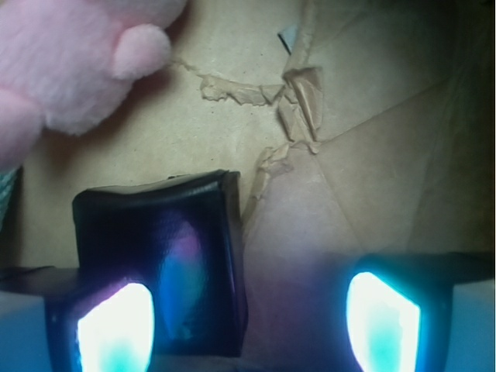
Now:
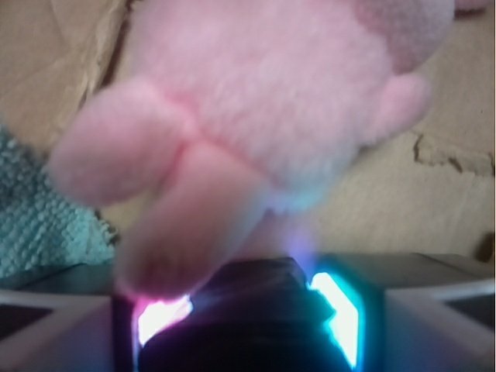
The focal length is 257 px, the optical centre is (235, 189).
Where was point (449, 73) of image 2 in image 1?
[229, 27]
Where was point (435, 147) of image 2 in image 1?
[215, 85]
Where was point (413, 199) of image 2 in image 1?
[203, 128]
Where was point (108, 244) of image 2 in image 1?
out of view
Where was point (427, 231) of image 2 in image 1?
[217, 151]
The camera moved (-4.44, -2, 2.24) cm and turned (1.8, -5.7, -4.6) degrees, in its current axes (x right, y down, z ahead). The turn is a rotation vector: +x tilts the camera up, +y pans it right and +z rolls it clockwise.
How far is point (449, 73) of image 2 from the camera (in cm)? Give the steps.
Match in image 1: (229, 27)
Lens distortion: too large to triangulate
Depth by eye ≈ 6.0 cm
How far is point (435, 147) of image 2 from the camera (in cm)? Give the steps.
Match in image 1: (215, 85)
Lens distortion: too large to triangulate
Depth by eye ≈ 6.0 cm
